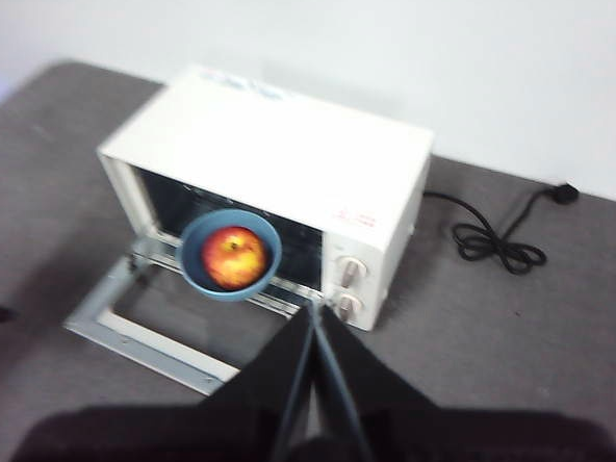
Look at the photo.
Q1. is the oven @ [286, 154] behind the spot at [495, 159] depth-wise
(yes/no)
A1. No.

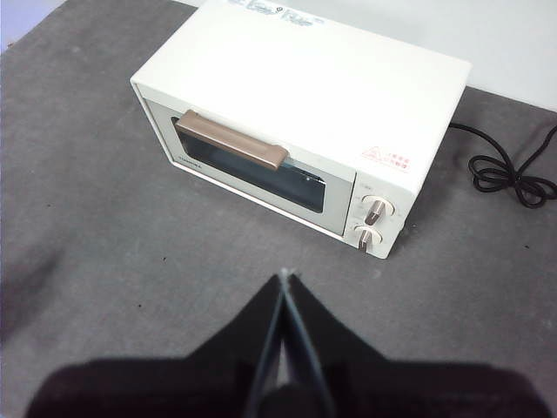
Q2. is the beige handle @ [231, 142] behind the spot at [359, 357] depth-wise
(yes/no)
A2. Yes.

